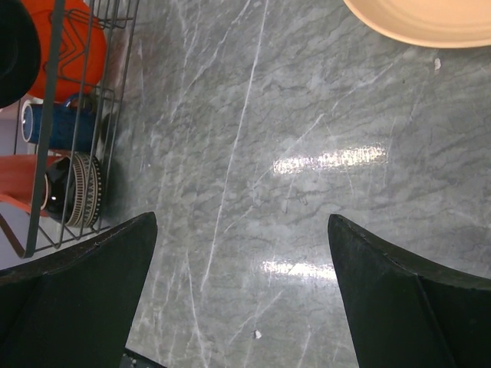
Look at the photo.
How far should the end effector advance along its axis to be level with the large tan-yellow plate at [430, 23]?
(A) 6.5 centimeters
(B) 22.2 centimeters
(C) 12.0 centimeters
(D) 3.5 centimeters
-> C
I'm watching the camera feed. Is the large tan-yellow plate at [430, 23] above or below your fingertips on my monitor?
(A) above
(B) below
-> A
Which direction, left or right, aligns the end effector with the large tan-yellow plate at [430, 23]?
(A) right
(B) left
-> A
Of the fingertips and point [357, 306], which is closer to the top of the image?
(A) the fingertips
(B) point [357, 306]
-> A
